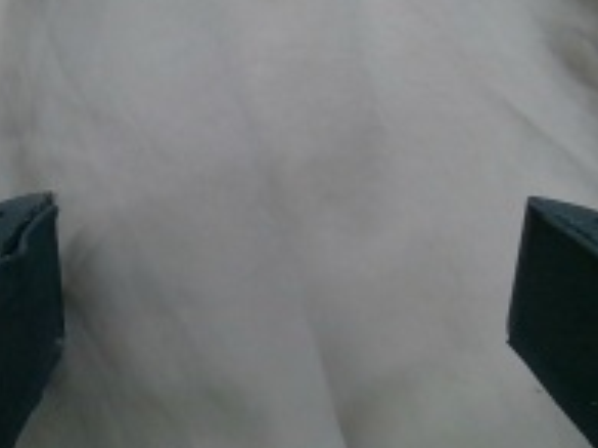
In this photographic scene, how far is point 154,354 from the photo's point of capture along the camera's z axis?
0.117 meters

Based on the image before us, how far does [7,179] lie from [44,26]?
45 millimetres

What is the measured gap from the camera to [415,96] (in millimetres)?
169

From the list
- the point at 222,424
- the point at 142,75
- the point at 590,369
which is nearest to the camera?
the point at 590,369

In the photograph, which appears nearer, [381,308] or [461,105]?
[381,308]

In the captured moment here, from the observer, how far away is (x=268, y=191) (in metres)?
0.147

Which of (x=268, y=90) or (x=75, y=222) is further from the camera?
(x=268, y=90)

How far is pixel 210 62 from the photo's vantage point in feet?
0.526

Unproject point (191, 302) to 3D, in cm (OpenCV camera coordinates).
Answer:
(-2.0, 1.5, 12.4)

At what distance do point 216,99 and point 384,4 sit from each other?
0.057 metres

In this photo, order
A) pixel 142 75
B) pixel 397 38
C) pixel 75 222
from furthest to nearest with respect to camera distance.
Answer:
pixel 397 38 → pixel 142 75 → pixel 75 222

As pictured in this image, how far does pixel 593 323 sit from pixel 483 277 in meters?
0.065

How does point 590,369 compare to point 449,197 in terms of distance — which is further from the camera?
point 449,197

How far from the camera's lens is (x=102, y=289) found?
0.124 m

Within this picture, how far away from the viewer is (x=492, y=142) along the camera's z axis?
0.167m

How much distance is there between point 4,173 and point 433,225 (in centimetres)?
9.6

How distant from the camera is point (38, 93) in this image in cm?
15.0

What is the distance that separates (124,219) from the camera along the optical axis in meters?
0.132

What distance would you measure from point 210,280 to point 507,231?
0.231 feet

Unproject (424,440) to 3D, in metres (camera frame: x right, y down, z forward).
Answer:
(0.024, 0.042, 0.134)

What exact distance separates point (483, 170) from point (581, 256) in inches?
3.06

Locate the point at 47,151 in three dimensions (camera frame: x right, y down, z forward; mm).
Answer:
(-55, -16, 140)

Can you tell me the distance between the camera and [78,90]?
0.488 ft
